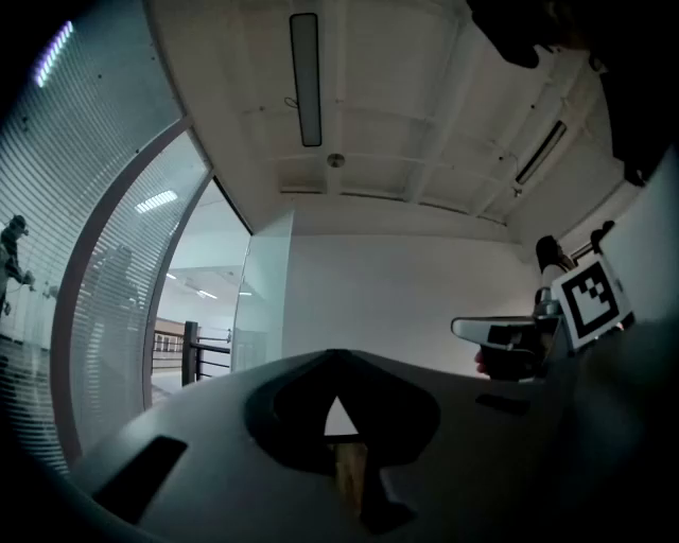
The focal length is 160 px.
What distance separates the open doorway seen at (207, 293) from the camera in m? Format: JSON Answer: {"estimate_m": 3.03}
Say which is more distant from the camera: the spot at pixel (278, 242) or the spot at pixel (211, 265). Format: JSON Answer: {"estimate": "spot at pixel (211, 265)"}
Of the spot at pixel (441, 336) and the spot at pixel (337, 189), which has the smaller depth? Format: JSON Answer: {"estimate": "spot at pixel (441, 336)"}
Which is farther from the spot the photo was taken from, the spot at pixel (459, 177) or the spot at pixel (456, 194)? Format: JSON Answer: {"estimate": "spot at pixel (456, 194)"}
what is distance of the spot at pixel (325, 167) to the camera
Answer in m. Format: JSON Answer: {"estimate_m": 2.34}
